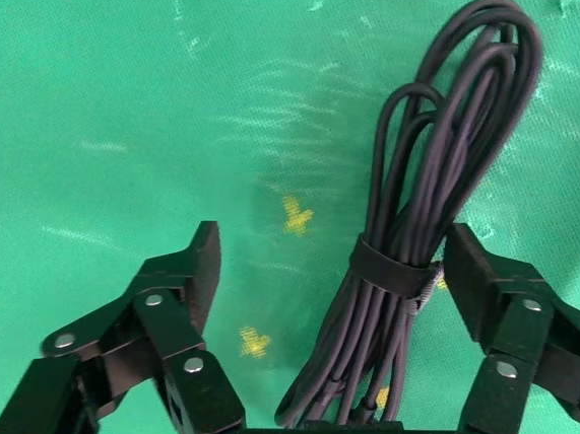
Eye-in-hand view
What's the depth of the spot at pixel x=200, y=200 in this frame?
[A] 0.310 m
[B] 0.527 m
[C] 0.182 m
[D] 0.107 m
[C] 0.182 m
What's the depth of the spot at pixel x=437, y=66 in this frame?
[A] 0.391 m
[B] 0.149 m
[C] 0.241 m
[B] 0.149 m
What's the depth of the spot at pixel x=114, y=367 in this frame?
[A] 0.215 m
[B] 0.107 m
[B] 0.107 m
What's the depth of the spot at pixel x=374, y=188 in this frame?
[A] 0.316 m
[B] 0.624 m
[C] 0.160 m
[C] 0.160 m
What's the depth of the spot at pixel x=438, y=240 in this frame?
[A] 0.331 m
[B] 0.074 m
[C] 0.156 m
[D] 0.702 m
[C] 0.156 m
